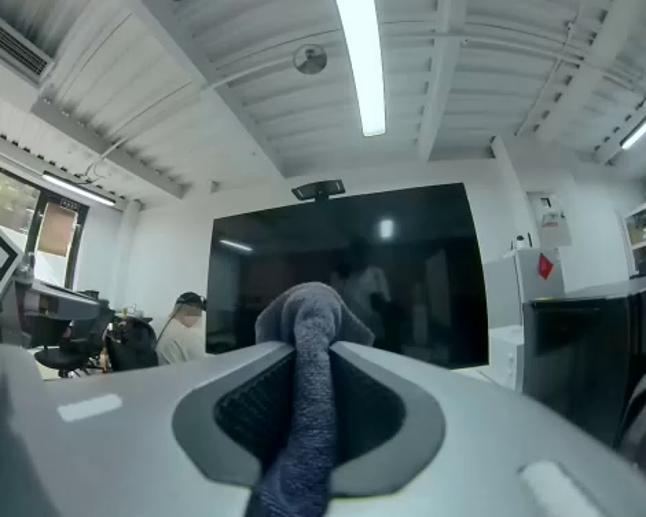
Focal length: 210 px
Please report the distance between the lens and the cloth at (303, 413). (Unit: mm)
84 mm

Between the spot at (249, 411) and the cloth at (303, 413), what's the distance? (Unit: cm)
2.7 cm

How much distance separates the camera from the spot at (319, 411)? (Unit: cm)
8.4 cm

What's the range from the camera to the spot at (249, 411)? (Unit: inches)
2.7 in

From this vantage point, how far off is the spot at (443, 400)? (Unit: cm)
5.3 cm

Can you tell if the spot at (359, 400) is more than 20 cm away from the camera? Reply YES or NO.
NO

